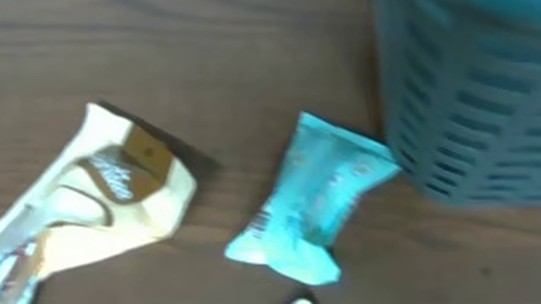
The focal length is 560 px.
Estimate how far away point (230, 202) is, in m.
0.433
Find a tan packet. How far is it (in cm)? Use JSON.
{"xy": [104, 202], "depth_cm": 39.6}
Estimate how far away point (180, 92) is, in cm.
48.2
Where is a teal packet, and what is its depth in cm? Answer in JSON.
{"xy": [339, 163], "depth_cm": 39.0}
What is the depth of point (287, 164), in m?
0.402
